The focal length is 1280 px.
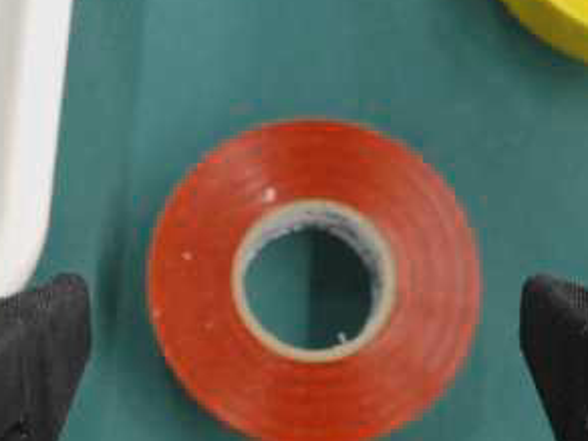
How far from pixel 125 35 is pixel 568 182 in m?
0.11

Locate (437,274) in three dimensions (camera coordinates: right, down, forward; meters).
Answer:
(0.031, 0.012, 0.280)

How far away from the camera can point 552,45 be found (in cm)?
31.8

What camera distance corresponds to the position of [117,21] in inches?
12.09

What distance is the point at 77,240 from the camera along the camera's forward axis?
11.51 inches

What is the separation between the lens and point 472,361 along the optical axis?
29.6cm

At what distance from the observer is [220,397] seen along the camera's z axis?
26.9 centimetres

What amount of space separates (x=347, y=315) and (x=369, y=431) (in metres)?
0.03

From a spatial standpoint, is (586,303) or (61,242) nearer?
(586,303)

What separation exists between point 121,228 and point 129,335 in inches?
0.99

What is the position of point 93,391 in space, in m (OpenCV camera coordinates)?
(-0.045, 0.038, 0.284)

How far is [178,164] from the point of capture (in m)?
0.30

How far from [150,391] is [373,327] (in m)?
0.05

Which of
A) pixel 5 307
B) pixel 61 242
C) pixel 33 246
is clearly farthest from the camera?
pixel 61 242

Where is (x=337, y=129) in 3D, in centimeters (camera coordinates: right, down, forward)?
(1.0, -2.0, 28.5)

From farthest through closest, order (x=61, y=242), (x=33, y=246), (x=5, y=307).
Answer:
(x=61, y=242), (x=33, y=246), (x=5, y=307)

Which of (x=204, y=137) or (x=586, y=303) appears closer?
(x=586, y=303)

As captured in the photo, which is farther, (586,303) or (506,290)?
(506,290)

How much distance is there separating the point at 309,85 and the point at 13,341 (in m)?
0.18

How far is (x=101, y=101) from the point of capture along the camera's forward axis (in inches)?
11.87

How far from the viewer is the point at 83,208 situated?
0.29m

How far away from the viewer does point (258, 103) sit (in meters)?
0.31
